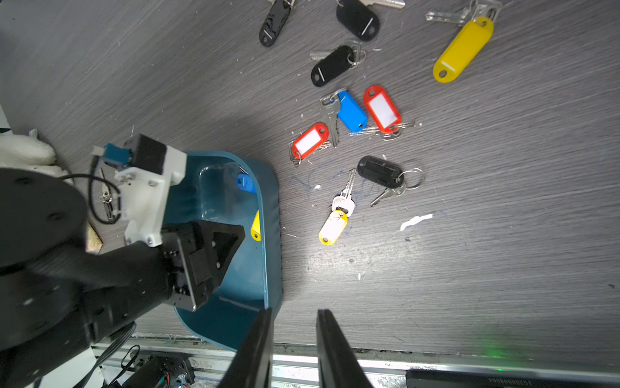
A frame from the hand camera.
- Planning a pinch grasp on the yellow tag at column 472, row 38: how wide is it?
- It measures about 2.2 centimeters.
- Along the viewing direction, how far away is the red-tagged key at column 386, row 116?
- The camera is 22.0 centimeters from the red-tagged key at column 386, row 116.
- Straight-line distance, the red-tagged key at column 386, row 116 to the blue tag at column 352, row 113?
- approx 3.5 centimeters
